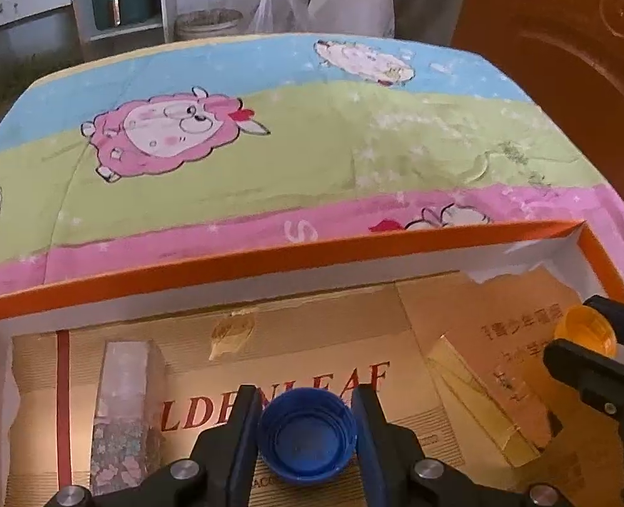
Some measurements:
nearer the camera? pixel x=231, y=160 or the blue bottle cap at pixel x=306, y=439 the blue bottle cap at pixel x=306, y=439
what depth is the orange-rimmed box at pixel x=275, y=254 at approximately 14 centimeters
I'm wondering how far the blue bottle cap at pixel x=306, y=439 is from the orange-rimmed box at pixel x=275, y=254. approximately 6 centimeters
How distant is the sheep-print blanket at pixel x=312, y=142 from pixel x=29, y=72? approximately 171 centimeters
How much distance separates the camera from pixel x=29, y=72? approximately 119 centimeters
In terms of distance to the camera, which is greater: the sheep-print blanket at pixel x=312, y=142 or pixel x=17, y=406? the sheep-print blanket at pixel x=312, y=142
